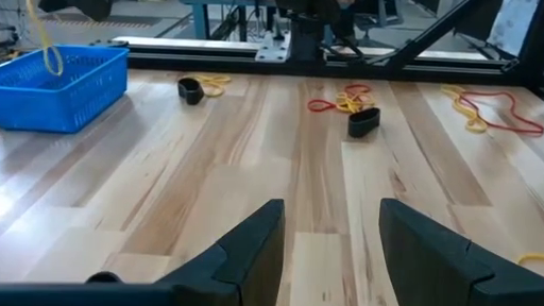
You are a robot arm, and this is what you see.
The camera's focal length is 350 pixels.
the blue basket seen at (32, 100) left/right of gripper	left
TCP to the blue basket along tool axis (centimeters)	25.2
